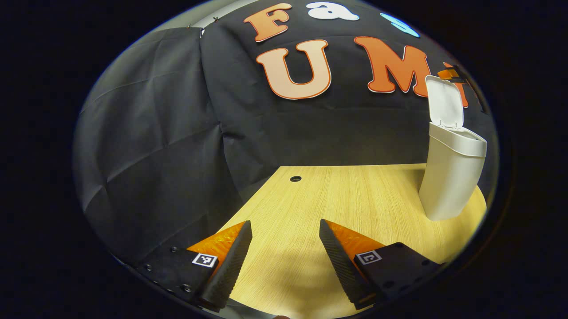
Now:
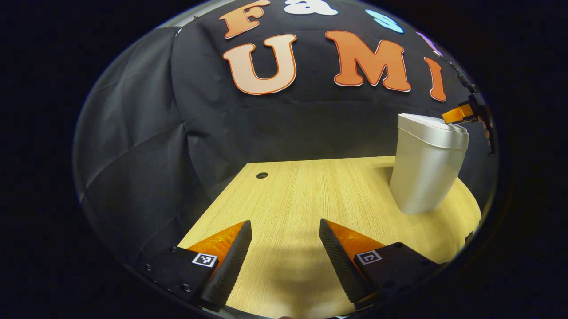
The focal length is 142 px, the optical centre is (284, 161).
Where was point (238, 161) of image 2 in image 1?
[273, 164]
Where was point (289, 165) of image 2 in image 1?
[324, 169]
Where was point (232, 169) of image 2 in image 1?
[266, 172]
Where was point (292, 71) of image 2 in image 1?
[327, 77]
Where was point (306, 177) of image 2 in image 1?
[340, 182]
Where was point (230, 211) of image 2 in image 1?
[264, 211]
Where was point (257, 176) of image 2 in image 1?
[291, 179]
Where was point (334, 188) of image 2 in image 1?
[367, 194]
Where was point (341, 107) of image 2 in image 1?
[374, 114]
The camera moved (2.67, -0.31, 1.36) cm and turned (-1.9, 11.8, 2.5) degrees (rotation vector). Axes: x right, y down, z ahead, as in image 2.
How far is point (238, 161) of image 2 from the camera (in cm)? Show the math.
Match in image 1: (273, 164)
Lens distortion: small
Corrected for the turn = (273, 164) rotated by (1.9, -11.8, -2.5) degrees = (243, 160)
Parallax in x = 243 − 238 = 5 px, too small to triangulate
Depth ≈ 77.2 cm
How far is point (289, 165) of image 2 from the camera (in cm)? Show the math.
Match in image 1: (324, 169)
Lens distortion: small
Corrected for the turn = (324, 169) rotated by (1.9, -11.8, -2.5) degrees = (294, 163)
Parallax in x = 294 − 289 = 5 px, too small to triangulate
Depth ≈ 68.8 cm
